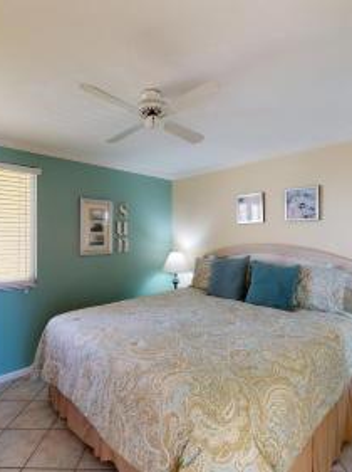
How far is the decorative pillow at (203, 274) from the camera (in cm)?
360.2
